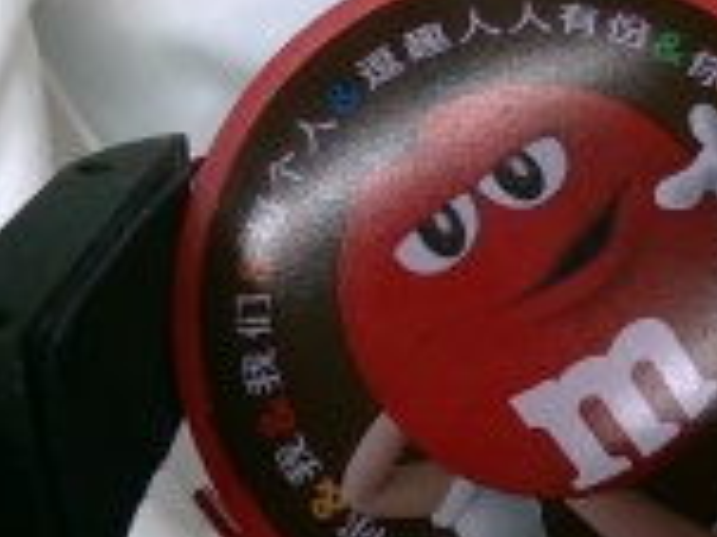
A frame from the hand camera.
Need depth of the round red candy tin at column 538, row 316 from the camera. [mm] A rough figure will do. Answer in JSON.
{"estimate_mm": 78}
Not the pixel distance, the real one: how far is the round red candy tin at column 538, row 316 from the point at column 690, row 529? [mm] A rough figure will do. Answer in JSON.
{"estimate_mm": 19}
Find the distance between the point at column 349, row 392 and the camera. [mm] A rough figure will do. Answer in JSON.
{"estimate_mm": 80}
